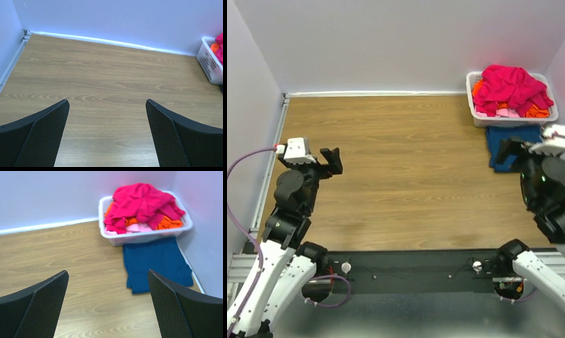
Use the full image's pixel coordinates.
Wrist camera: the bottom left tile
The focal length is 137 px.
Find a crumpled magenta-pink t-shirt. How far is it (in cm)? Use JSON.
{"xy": [139, 202], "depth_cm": 49.7}
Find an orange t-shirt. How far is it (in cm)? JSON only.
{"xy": [167, 223], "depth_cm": 52.9}
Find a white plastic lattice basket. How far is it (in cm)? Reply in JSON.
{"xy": [146, 239], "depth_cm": 54.9}
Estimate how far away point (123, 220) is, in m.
0.496
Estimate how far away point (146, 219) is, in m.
0.492
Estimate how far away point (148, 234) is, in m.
0.500
